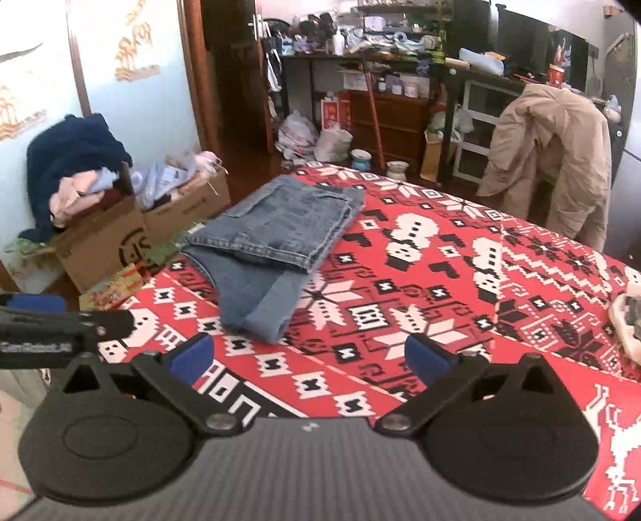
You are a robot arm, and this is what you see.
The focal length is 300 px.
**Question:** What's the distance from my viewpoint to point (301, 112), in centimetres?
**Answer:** 214.1

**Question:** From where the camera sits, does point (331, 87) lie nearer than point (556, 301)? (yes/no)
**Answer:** no

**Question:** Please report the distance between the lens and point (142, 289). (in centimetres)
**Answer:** 35.9

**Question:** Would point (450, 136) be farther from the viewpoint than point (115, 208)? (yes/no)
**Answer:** yes

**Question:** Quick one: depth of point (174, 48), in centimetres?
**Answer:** 115.6

